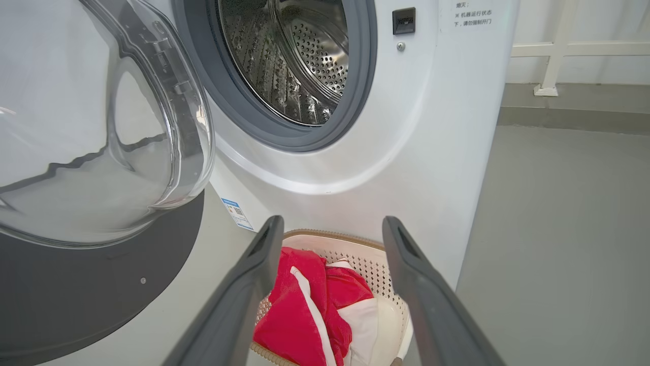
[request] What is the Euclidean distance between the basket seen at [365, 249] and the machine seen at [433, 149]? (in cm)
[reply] Approx. 24.3 centimeters
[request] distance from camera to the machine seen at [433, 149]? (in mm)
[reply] Approx. 301 millimeters
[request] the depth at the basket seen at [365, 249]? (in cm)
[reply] Approx. 46.7 centimeters
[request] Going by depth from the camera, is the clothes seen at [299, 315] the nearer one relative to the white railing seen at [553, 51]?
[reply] Yes
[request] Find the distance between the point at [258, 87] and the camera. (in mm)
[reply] Approx. 557 millimeters
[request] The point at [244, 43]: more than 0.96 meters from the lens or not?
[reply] No
